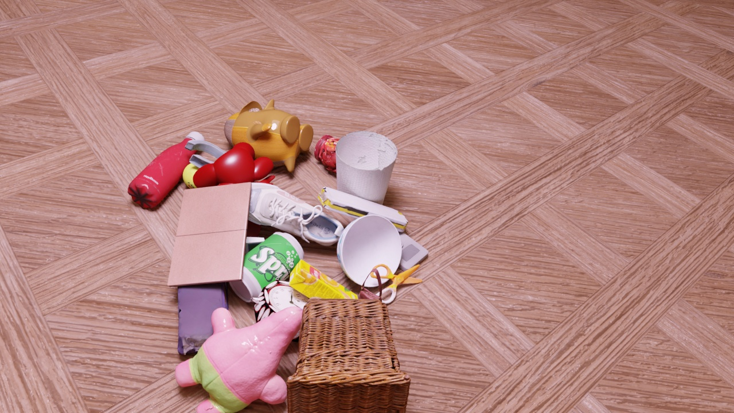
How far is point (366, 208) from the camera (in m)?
1.111
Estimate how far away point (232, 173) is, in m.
1.085
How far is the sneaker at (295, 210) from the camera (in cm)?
107.7
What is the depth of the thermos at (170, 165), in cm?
121.8
